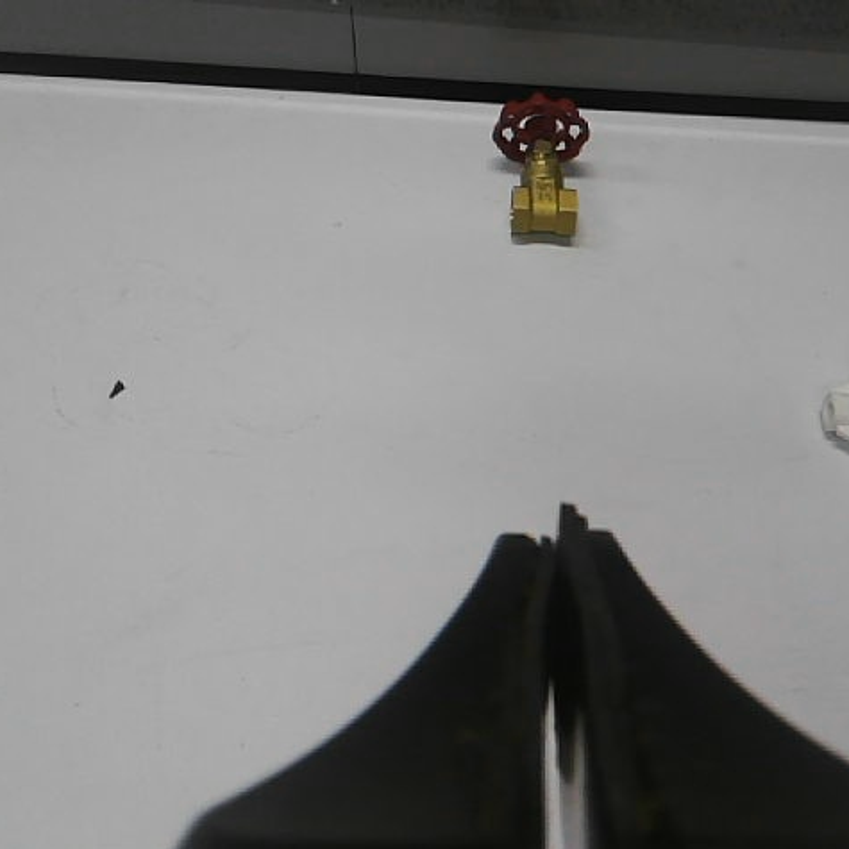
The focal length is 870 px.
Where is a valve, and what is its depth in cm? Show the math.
Pixel: (540, 133)
Endpoints: (537, 230), (543, 93)
Size in pixels = √((543 - 537)² + (230 - 93)²) = 137 px
Physical size ≈ 7.5 cm
Distance = focal length · physical size / size in pixels = 870 · 7.5 / 137 = 47.6 cm
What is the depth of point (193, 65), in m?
0.524
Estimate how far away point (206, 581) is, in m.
0.329
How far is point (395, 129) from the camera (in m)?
0.513
